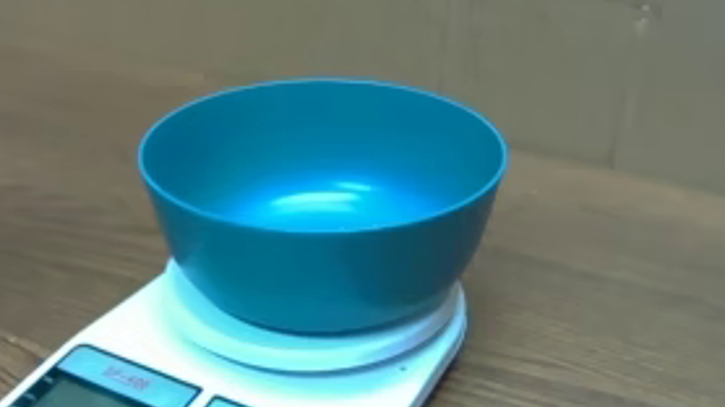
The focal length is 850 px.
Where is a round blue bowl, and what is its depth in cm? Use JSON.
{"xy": [322, 178], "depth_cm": 46.8}
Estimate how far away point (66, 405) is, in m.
0.35
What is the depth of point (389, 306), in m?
0.35
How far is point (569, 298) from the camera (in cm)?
47.3
